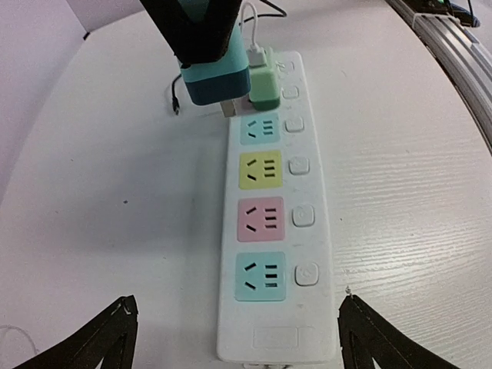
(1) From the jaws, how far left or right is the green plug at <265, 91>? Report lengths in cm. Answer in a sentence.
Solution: To line the gripper up with the green plug at <265, 91>, it needs to move 2.3cm to the right.
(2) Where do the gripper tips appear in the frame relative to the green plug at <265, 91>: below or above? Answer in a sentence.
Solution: The gripper tips appear below the green plug at <265, 91> in the frame.
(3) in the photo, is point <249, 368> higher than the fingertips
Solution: No.
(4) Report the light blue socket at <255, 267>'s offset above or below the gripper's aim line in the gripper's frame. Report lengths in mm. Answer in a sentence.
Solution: The TCP, moving up or down in the gripper's own frame to center on the light blue socket at <255, 267>, needs to go 40mm down.
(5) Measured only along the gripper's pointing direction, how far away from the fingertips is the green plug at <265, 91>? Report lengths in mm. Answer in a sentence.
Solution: The approach-axis offset between the TCP and the green plug at <265, 91> is 166mm.
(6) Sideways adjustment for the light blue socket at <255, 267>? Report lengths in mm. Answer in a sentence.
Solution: Measured sideways from the fingers, the position of the light blue socket at <255, 267> is 12mm to the right.
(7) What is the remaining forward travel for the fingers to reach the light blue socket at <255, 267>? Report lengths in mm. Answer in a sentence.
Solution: Counting only the direction the gripper points, the light blue socket at <255, 267> is ahead of the jaw tips by 68mm.
